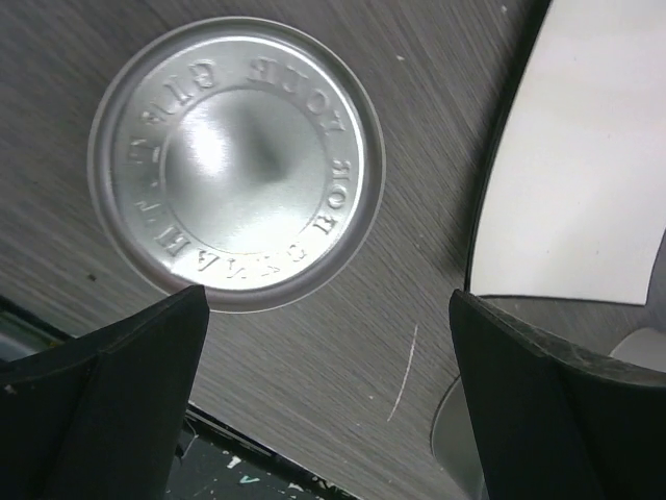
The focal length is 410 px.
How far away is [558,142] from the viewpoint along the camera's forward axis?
26.1 centimetres

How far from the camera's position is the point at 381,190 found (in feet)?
0.729

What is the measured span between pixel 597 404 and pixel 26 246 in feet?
0.687

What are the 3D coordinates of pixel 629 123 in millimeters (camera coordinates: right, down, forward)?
(208, -90, 284)

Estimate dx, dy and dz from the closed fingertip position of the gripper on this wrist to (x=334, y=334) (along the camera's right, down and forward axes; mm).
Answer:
(3, 35, 107)

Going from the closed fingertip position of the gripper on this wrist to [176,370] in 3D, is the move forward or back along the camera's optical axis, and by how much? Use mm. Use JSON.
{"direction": "back", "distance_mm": 30}

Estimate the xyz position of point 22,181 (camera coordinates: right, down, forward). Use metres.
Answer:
(-0.129, -0.029, 0.167)

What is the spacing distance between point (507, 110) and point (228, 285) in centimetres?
18.6

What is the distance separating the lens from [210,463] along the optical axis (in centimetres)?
24.9

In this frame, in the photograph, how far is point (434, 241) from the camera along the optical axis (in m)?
0.262

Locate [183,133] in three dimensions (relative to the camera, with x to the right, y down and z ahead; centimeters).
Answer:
(-6.8, -5.4, 18.5)

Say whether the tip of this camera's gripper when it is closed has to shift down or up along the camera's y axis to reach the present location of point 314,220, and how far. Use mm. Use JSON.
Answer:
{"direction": "up", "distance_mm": 34}

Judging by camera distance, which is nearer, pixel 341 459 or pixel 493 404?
pixel 493 404

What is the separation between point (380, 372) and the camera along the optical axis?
282 millimetres

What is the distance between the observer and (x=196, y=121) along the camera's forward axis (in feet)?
0.608

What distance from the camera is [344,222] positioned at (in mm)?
232

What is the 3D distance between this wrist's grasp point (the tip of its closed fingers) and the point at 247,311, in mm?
90

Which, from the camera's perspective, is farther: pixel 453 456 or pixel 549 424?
pixel 453 456

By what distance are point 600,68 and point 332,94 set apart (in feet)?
0.588

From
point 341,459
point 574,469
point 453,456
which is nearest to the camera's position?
point 574,469

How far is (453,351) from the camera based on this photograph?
30.4 cm

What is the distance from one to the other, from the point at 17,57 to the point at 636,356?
51.4 centimetres

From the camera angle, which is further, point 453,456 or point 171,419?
point 453,456

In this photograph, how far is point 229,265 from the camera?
21.4cm

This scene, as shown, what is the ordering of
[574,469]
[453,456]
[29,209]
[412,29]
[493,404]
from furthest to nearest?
[453,456] > [412,29] > [29,209] > [493,404] > [574,469]

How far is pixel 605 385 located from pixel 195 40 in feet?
0.617

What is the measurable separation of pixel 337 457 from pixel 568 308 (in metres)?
0.226
